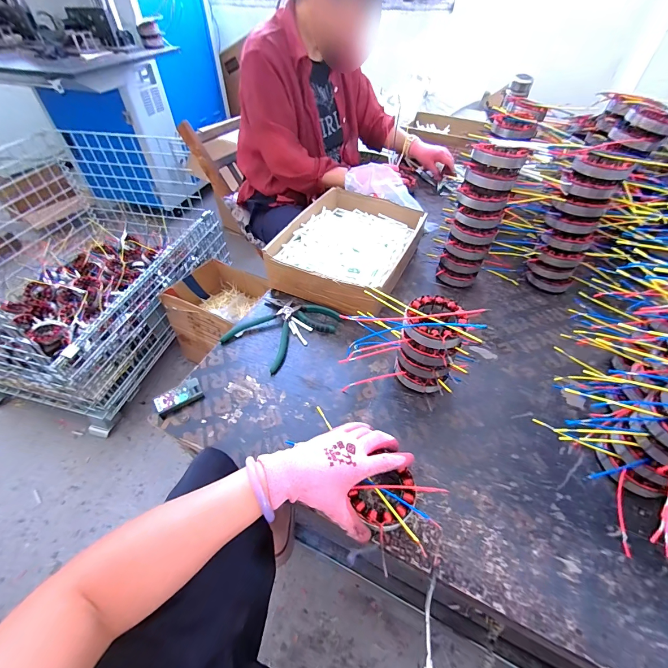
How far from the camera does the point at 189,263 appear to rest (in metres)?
1.214

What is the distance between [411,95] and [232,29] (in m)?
1.236

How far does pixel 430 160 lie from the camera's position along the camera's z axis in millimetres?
984

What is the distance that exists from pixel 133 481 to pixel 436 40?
7.015 ft

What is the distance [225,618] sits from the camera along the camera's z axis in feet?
1.106

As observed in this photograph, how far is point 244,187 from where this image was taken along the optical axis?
3.402 feet

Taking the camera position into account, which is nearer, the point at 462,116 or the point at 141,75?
the point at 462,116

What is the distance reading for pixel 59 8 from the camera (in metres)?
1.405

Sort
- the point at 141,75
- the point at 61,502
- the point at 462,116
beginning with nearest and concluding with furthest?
1. the point at 61,502
2. the point at 462,116
3. the point at 141,75

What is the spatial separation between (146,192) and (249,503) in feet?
4.500

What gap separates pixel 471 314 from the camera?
1.492 feet

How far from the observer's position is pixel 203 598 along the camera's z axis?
32.3 centimetres

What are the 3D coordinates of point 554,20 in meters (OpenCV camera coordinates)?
(0.951, -1.353, 1.414)

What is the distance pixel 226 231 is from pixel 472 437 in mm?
1822

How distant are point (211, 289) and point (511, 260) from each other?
98.7 centimetres

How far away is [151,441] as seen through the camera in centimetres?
105.0

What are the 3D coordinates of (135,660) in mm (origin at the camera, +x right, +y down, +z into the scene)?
(-178, 293, 294)

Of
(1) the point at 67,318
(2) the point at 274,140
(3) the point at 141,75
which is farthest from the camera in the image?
(3) the point at 141,75

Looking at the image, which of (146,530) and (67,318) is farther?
(67,318)

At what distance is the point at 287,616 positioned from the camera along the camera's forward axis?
75.8 cm

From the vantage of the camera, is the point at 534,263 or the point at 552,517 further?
the point at 534,263

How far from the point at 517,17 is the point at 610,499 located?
1947 mm

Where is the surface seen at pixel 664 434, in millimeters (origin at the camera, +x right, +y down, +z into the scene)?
(365, 111, 361)
